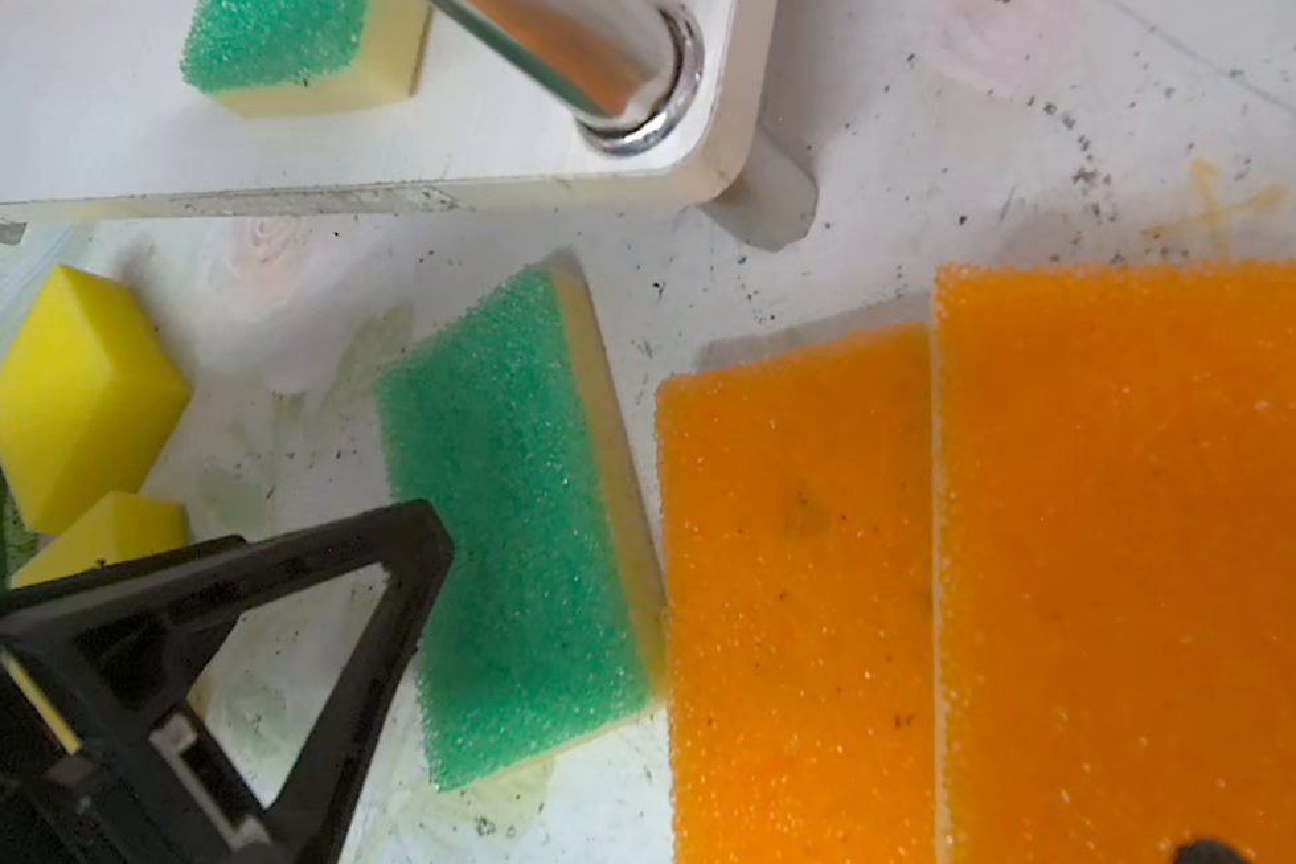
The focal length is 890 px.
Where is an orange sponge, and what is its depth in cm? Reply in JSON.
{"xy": [1163, 709], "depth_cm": 14.3}
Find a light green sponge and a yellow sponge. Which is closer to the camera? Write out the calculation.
Light green sponge: at (501, 412), depth ≈ 24.2 cm
Yellow sponge: at (86, 394), depth ≈ 33.6 cm
Compare the depths: 24.2 < 33.6
Answer: light green sponge
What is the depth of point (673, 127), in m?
0.172
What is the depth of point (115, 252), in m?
0.411
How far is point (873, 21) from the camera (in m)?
0.232
